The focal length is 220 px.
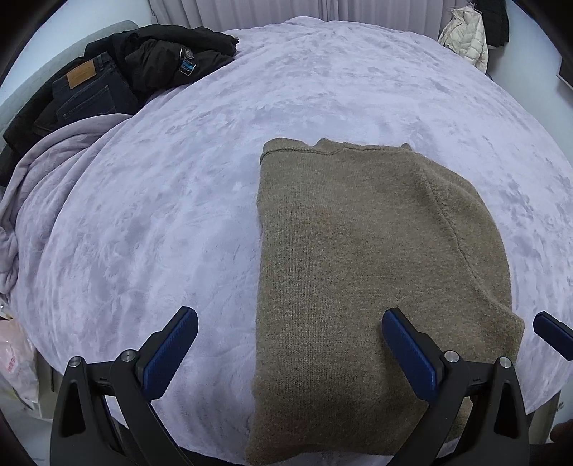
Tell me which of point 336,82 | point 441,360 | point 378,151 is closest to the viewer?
point 441,360

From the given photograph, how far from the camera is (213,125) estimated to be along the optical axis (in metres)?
0.314

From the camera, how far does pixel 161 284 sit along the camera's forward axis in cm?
18.6

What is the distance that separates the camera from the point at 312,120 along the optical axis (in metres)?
0.286

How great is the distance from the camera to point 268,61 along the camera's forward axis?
433 mm

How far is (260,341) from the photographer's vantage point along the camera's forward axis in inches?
4.66

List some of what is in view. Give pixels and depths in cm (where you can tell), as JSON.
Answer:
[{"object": "black jacket", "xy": [171, 61]}, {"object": "brown sweater", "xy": [376, 269], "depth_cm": 13.8}, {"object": "bed", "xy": [322, 89], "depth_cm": 32.9}]

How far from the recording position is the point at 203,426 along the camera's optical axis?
0.415 feet

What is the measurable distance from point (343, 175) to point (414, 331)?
0.153 meters

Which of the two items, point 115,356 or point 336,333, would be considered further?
point 115,356

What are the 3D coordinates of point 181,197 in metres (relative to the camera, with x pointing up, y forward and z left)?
(0.058, 0.242, 0.130)

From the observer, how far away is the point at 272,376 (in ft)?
0.342

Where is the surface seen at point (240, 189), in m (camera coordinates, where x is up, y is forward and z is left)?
(0.061, 0.234, 0.052)

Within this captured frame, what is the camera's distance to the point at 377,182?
0.185 m

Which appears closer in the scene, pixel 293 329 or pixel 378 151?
pixel 293 329

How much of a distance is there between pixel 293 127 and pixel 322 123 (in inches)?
1.69

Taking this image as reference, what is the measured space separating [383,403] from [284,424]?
0.057 meters

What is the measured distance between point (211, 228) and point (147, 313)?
107 mm
